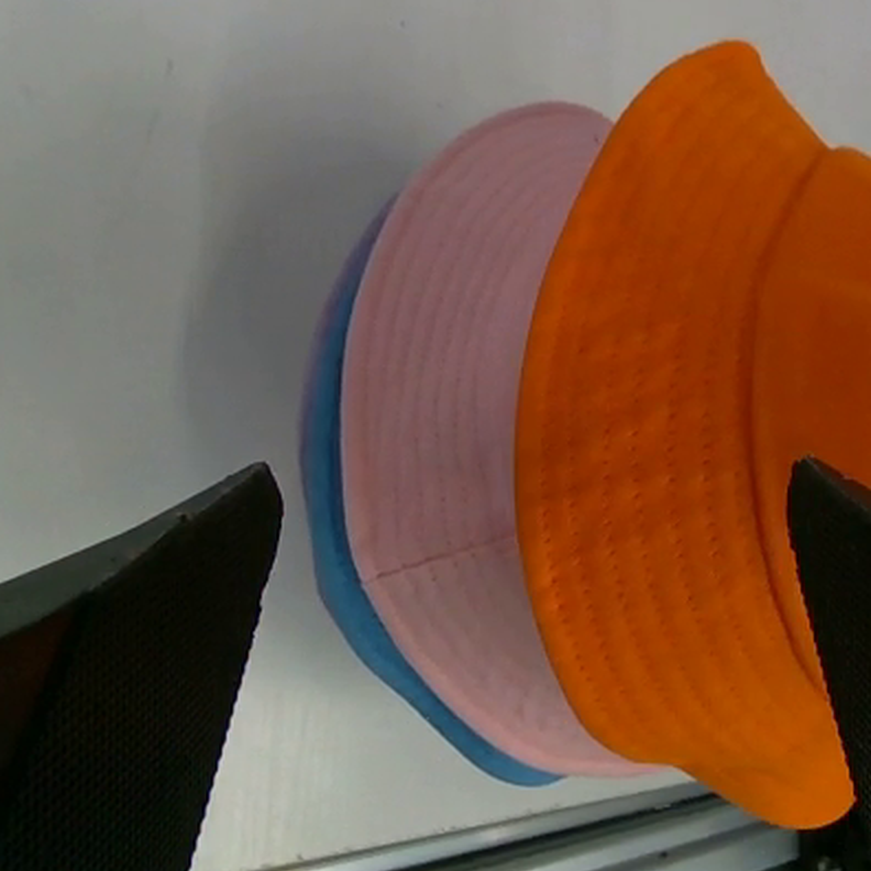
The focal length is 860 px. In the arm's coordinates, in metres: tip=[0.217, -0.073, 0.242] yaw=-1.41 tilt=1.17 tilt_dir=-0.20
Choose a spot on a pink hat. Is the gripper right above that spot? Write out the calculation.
Pink hat: pixel (447, 300)
Spot straight below the gripper: (154, 497)
Error right in the image ≈ 0.048 m
Error up in the image ≈ 0.058 m
Image right, in the arm's axes = (cos(yaw), sin(yaw)) = (cos(-1.41), sin(-1.41)) = (0.160, -0.987)
Image up, in the arm's axes = (-sin(yaw), cos(yaw)) = (0.987, 0.160)
Move = error right × image right + error up × image up = 0.048 × (0.160, -0.987) + 0.058 × (0.987, 0.160) = (0.065, -0.038) m
Goal = tip + move = (0.217, -0.073) + (0.065, -0.038) = (0.282, -0.111) m
Length of the move = √(0.065² + (-0.038)²) = 0.075 m
Lined up (within 0.02 m)? 0.075 ≥ 0.02, so no
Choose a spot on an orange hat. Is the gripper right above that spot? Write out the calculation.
Orange hat: pixel (759, 302)
Spot straight below the gripper: (154, 497)
Error right in the image ≈ 0.071 m
Error up in the image ≈ 0.042 m
Image right, in the arm's axes = (cos(yaw), sin(yaw)) = (cos(-1.41), sin(-1.41)) = (0.160, -0.987)
Image up, in the arm's axes = (-sin(yaw), cos(yaw)) = (0.987, 0.160)
Move = error right × image right + error up × image up = 0.071 × (0.160, -0.987) + 0.042 × (0.987, 0.160) = (0.053, -0.063) m
Goal = tip + move = (0.217, -0.073) + (0.053, -0.063) = (0.270, -0.136) m
Length of the move = √(0.053² + (-0.063)²) = 0.082 m
Lined up (within 0.02 m)? 0.082 ≥ 0.02, so no
